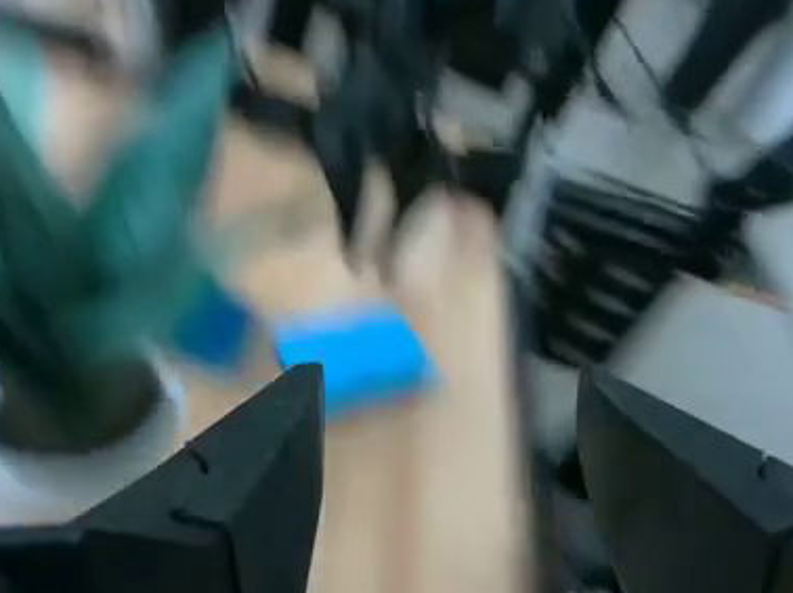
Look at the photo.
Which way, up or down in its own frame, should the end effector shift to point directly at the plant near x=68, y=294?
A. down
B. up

A

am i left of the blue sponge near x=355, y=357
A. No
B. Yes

A

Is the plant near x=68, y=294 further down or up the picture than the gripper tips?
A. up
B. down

A

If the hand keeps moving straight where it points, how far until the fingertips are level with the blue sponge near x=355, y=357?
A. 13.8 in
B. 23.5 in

A

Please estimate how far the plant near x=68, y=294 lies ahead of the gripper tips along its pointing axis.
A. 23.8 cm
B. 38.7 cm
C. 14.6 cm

C

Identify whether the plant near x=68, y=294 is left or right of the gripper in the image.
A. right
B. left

B

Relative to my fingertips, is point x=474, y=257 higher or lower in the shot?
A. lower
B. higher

B

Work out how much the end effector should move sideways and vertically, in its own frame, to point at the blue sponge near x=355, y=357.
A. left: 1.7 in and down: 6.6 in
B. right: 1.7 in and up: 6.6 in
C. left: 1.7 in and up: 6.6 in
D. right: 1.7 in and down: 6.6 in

A

